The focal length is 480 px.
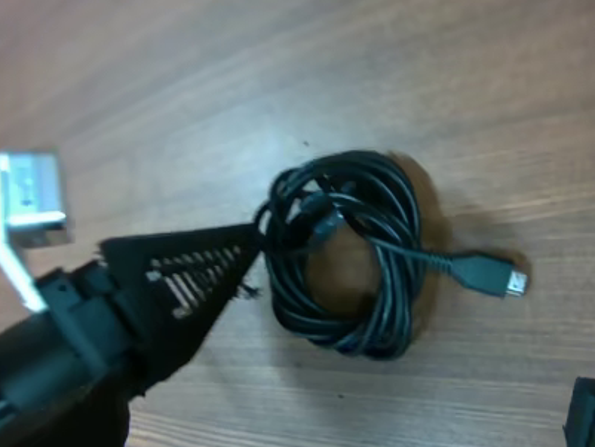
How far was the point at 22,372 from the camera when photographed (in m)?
0.22

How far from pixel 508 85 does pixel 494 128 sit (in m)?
0.02

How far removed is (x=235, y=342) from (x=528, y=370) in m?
0.21

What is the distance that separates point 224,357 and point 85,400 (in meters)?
0.29

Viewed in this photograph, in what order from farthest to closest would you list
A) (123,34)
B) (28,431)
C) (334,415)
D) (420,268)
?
(123,34)
(334,415)
(420,268)
(28,431)

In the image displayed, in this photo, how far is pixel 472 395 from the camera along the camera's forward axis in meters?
0.25

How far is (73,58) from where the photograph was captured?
513 millimetres

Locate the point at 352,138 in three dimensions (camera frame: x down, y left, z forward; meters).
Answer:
(-0.053, -0.036, 0.303)

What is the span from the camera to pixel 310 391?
1.032 feet

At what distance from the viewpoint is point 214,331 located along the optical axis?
1.220ft

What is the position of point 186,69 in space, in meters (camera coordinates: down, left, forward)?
(-0.125, 0.089, 0.404)

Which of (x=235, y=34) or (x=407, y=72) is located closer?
(x=407, y=72)

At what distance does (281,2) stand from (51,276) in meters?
0.24

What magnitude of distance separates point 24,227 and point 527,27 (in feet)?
0.88

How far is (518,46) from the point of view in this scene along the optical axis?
0.24 metres

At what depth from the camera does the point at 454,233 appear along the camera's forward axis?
25.8 centimetres

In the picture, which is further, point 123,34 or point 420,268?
point 123,34

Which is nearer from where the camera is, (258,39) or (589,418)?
(589,418)

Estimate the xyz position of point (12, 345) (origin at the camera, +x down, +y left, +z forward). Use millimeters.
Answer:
(53, 122, 224)

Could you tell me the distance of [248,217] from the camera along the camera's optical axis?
355mm

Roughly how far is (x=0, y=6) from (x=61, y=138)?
0.758 ft

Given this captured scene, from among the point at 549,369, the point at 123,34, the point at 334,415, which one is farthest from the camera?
the point at 123,34

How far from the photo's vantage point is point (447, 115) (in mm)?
264
